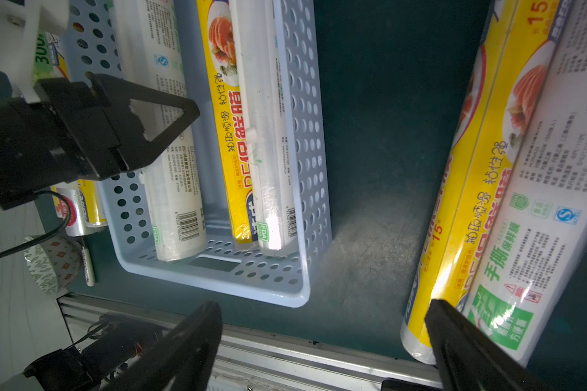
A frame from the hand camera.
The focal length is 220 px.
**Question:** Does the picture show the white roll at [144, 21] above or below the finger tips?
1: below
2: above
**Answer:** 2

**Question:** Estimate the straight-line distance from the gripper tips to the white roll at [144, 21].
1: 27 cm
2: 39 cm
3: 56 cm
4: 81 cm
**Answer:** 1

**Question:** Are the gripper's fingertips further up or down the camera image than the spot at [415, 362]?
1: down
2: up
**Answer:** 2

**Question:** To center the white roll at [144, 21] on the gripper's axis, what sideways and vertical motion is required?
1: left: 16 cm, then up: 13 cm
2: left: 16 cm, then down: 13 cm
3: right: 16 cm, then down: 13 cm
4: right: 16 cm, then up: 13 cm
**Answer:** 1

